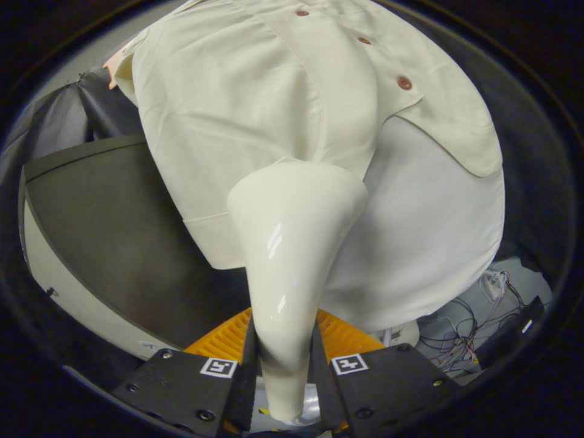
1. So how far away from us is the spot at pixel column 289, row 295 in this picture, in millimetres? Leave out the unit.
105
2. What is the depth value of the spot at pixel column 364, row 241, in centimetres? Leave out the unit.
18.2
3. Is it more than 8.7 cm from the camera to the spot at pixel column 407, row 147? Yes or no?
Yes.
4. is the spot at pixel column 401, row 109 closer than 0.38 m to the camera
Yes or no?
Yes.
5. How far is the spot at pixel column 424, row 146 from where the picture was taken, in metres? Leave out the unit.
0.163
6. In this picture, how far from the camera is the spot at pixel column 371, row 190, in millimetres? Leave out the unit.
179
